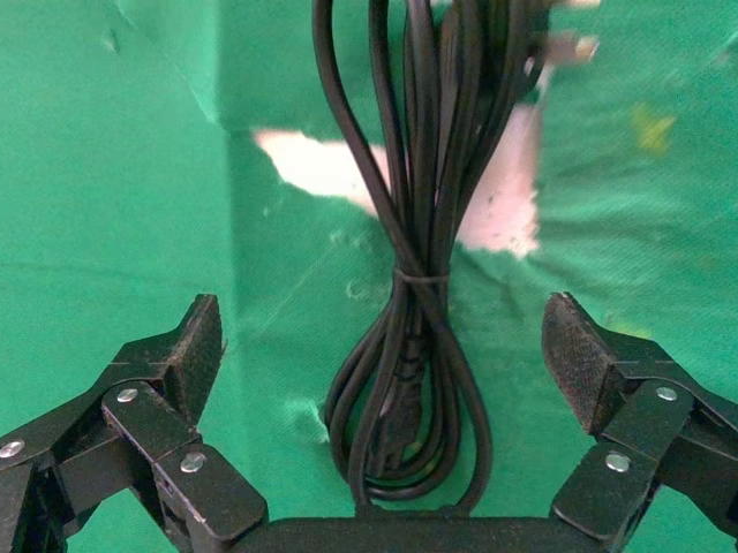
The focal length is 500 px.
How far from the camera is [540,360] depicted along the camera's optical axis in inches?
7.48

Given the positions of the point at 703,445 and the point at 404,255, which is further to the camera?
the point at 404,255

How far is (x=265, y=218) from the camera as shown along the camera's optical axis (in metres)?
0.200

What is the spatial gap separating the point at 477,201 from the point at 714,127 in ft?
0.243

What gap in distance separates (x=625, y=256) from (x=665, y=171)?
0.097 feet

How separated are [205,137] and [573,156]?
0.137 meters

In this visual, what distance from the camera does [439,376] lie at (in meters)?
0.188

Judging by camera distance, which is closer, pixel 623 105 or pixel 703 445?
pixel 703 445

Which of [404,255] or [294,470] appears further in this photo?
[294,470]

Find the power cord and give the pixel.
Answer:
[415,277]

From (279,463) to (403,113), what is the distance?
16.3 centimetres

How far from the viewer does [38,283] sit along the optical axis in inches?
9.33

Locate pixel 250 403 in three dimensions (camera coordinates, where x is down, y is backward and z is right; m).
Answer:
(0.058, -0.225, -0.054)

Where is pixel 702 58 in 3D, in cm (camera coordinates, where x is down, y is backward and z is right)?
(-6.6, -15.4, 10.0)

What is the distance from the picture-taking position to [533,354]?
0.190 metres

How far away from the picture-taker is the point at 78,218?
222 millimetres

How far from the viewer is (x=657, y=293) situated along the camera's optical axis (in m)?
0.174

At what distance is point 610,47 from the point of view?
0.159 m
